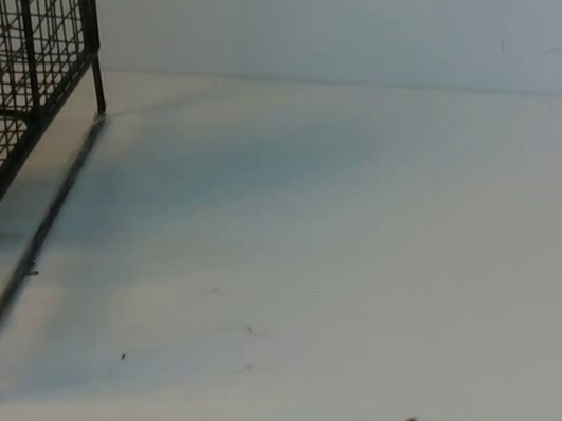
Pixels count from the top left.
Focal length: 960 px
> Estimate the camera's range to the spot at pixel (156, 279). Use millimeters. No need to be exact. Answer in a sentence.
Seen from the camera, the spot at pixel (156, 279) lies at a depth of 427mm.
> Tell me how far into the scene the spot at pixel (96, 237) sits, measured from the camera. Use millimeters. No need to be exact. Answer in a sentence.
Along the camera's viewing axis, the spot at pixel (96, 237) is 454mm out.
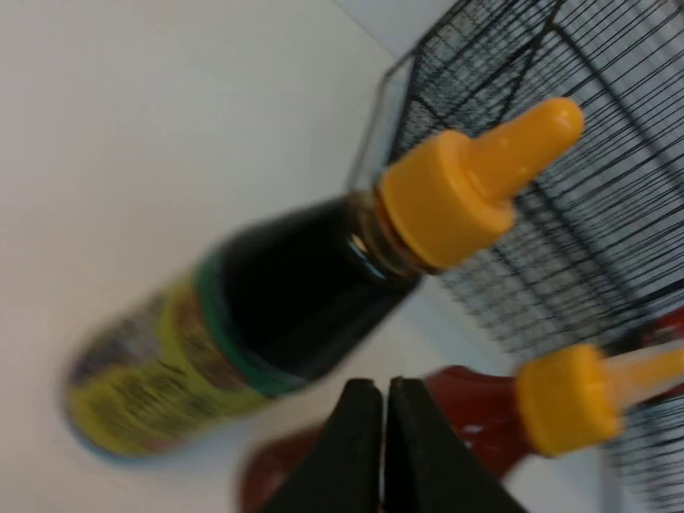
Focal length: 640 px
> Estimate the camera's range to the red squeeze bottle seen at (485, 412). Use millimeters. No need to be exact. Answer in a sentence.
Seen from the camera, the red squeeze bottle seen at (485, 412) lies at a depth of 197mm.
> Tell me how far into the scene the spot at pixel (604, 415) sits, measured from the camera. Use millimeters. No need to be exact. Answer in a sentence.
Along the camera's viewing axis, the spot at pixel (604, 415) is 184mm out.
